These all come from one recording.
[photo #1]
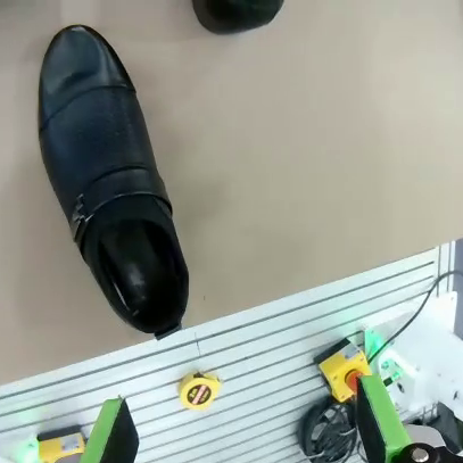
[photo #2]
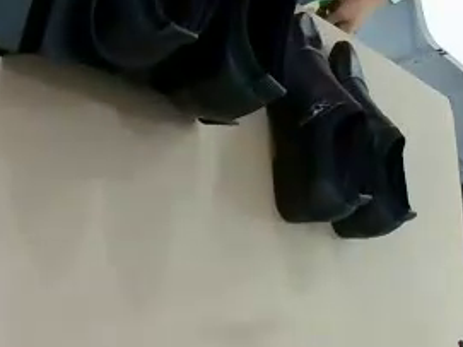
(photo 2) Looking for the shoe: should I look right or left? right
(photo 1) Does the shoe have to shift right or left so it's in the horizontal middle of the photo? right
